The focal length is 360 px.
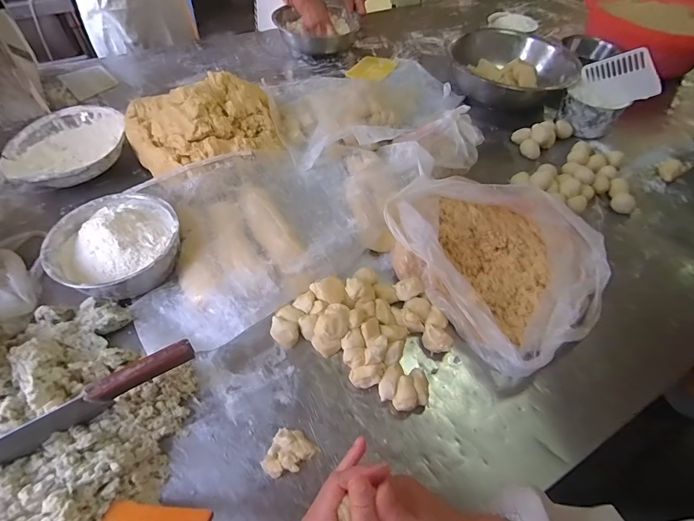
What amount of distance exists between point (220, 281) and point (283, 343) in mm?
140

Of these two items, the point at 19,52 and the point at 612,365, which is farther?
the point at 19,52

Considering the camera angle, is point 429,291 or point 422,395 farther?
point 429,291

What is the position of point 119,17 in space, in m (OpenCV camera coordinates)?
(-0.771, -0.823, 1.236)

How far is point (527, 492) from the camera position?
13.72 inches

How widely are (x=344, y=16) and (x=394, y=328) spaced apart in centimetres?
108.3

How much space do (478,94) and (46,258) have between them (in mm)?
1002

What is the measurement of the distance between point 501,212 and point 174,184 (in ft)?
2.025

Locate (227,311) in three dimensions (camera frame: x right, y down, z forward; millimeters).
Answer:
(-182, 77, 553)

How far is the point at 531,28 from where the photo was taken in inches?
43.84

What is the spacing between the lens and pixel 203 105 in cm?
69.8

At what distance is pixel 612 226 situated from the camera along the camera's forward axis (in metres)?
0.730

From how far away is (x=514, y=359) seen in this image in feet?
1.638

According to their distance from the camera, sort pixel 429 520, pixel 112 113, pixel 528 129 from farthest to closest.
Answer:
pixel 528 129
pixel 112 113
pixel 429 520

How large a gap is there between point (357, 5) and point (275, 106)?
0.573 m

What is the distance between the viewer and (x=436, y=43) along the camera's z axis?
1.236 meters

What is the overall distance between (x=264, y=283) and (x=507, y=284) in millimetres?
397

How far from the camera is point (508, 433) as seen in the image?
50.5cm

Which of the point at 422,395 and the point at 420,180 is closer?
the point at 422,395

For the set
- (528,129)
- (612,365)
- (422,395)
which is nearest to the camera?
(422,395)

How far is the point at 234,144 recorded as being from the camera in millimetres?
730

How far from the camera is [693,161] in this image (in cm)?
84.9

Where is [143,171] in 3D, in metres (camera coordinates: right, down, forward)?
(-0.434, -0.191, 0.778)
